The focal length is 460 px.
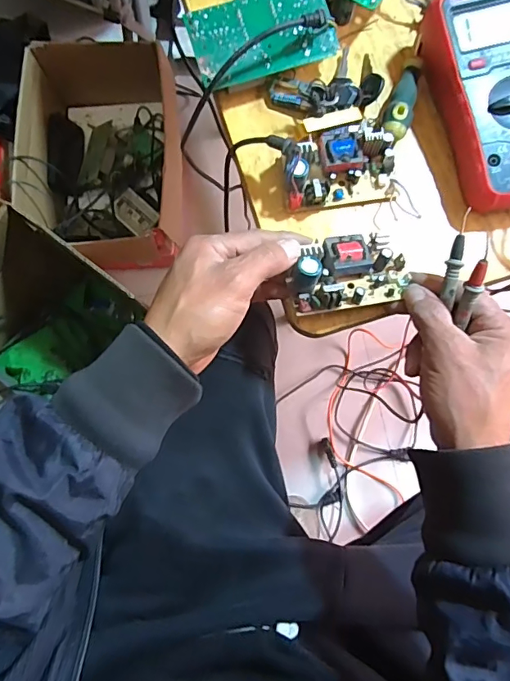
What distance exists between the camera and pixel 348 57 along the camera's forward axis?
1.368 feet

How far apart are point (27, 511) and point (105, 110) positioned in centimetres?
93.4

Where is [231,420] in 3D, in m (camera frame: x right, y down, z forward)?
(-0.022, 0.072, 0.424)

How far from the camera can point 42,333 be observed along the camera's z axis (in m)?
0.797

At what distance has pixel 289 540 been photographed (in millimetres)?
466

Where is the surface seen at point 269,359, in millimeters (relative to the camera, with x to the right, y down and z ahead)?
(14, 17, 445)

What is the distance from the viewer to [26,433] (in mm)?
279

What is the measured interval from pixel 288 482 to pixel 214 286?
669 millimetres

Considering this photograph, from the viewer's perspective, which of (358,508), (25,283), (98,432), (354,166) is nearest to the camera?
(98,432)

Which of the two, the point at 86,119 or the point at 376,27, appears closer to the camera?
the point at 376,27

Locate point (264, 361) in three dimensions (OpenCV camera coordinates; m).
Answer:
(0.009, 0.019, 0.439)

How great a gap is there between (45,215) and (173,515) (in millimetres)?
665

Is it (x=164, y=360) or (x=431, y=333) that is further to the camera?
(x=431, y=333)

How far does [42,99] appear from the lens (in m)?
0.859

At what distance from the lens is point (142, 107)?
35.99 inches

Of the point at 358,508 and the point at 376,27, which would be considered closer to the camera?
the point at 376,27

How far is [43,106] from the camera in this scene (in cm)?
86.4

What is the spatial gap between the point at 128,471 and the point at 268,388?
182 millimetres

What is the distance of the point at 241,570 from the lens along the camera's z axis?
17.91 inches

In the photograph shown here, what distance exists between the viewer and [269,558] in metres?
0.460

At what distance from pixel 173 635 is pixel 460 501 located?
275 mm

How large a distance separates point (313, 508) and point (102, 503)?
652mm

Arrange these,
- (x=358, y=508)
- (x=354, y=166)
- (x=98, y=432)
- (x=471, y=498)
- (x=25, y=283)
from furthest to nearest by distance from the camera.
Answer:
(x=358, y=508) > (x=25, y=283) > (x=354, y=166) > (x=471, y=498) > (x=98, y=432)
